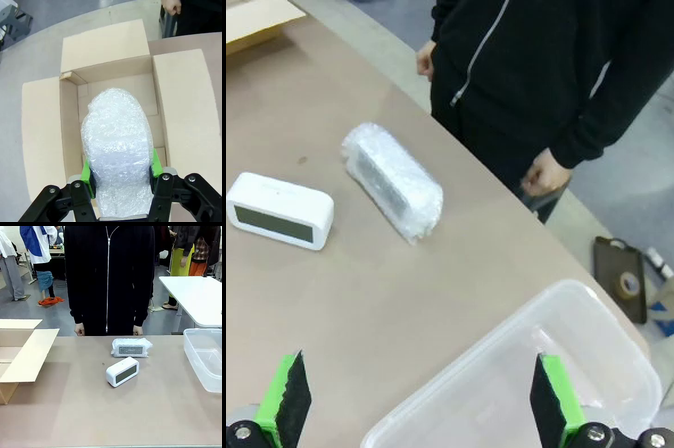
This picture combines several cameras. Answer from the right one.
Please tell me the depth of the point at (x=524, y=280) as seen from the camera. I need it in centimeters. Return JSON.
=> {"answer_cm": 58.6}
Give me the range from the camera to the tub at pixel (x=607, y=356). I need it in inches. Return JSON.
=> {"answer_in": 19.3}
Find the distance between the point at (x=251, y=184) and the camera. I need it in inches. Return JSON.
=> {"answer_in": 18.7}
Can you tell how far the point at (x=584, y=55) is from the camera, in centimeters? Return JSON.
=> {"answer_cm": 63.4}
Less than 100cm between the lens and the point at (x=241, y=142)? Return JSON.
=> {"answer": true}
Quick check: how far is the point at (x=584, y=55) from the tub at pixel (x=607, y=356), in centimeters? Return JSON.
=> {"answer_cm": 47.2}
